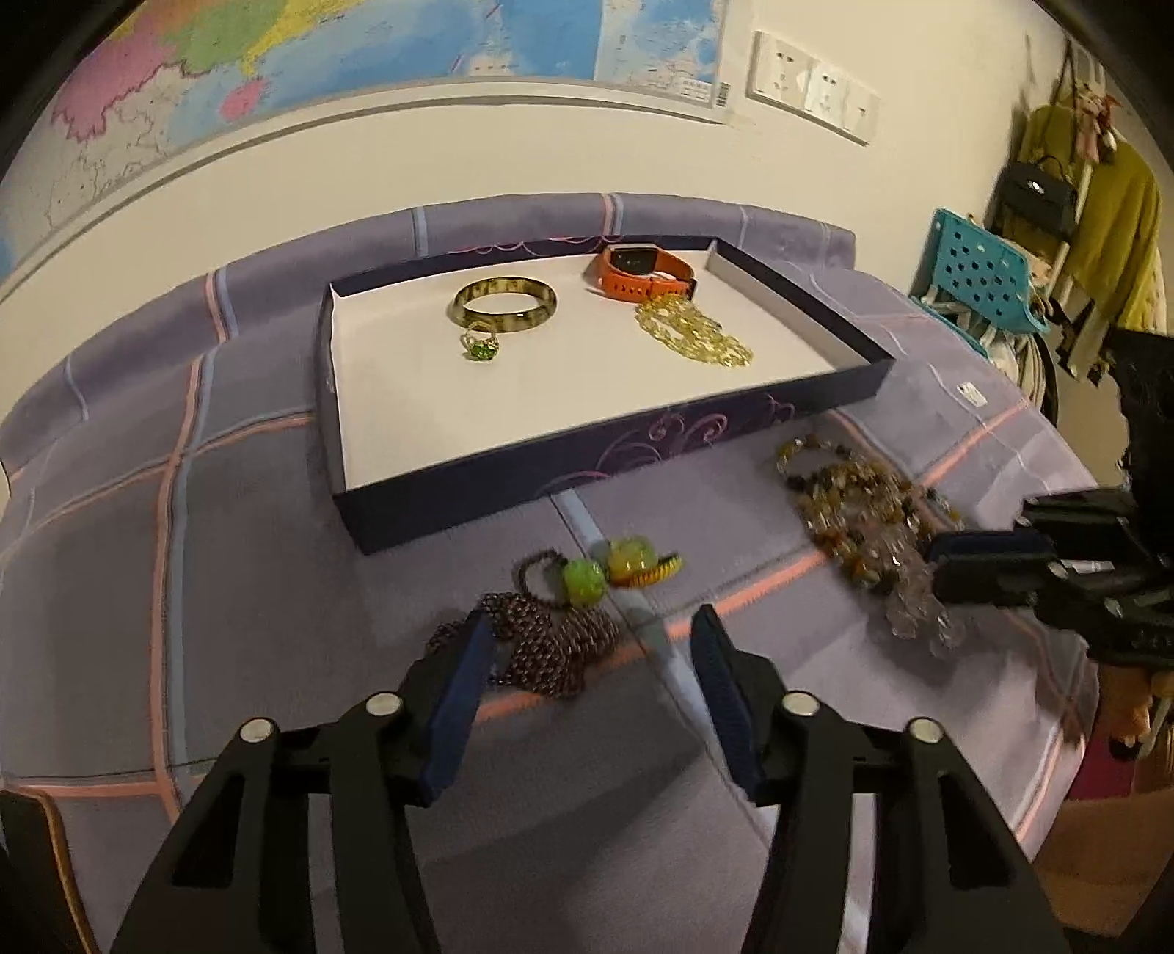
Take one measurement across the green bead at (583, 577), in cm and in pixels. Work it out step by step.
Real size ≈ 1.5 cm
Edges: (579, 559), (591, 604)
Apparent size = sqrt((591 - 579)^2 + (604 - 559)^2) = 47 px
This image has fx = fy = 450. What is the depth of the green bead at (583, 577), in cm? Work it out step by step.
Depth = focal length * real size / apparent size = 450 * 1.5 / 47 = 14.4 cm
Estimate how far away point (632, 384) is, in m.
0.214
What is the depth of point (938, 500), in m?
0.189
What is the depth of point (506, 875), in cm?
8.5
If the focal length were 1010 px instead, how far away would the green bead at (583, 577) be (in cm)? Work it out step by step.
Depth = focal length * real size / apparent size = 1010 * 1.5 / 47 = 32.2 cm
